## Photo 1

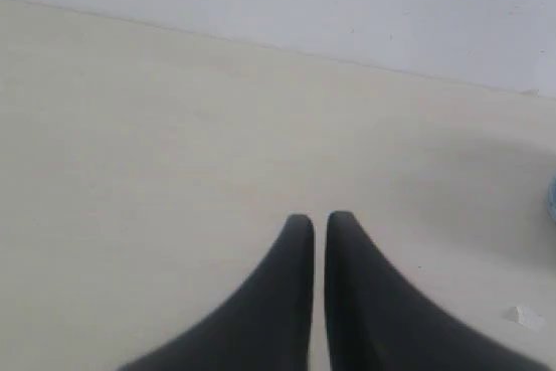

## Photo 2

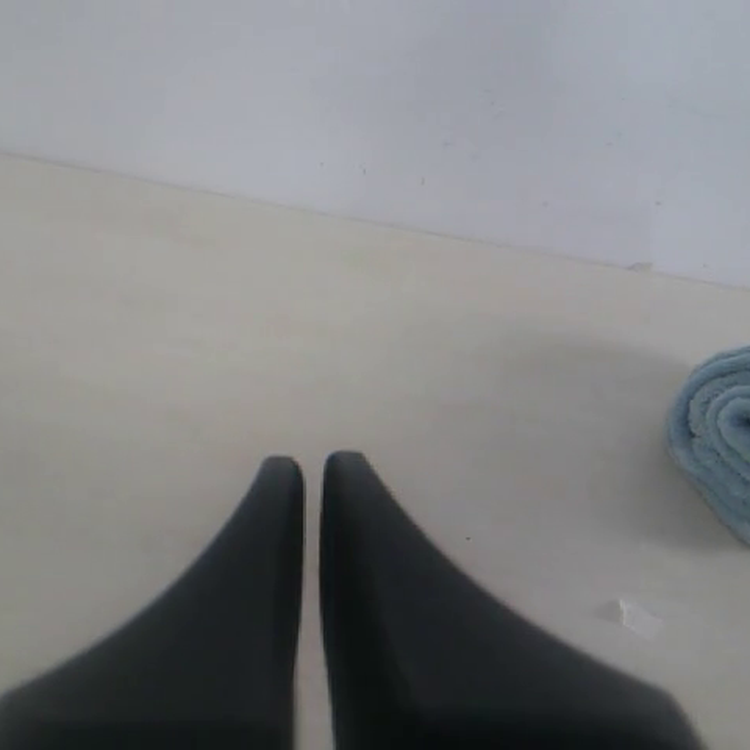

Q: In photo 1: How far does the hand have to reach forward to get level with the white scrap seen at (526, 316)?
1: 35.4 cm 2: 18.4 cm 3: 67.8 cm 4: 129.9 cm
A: 2
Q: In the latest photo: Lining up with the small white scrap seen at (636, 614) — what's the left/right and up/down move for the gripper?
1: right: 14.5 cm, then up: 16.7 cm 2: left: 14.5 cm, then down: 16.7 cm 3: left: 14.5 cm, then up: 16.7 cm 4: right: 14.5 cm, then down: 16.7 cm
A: 4
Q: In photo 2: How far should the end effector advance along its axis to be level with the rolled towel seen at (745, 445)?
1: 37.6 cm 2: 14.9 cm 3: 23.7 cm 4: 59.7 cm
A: 3
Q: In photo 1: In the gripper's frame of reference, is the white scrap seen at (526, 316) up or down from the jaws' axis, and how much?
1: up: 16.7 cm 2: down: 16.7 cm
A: 2
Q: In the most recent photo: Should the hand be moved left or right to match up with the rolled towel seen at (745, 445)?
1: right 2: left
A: 1
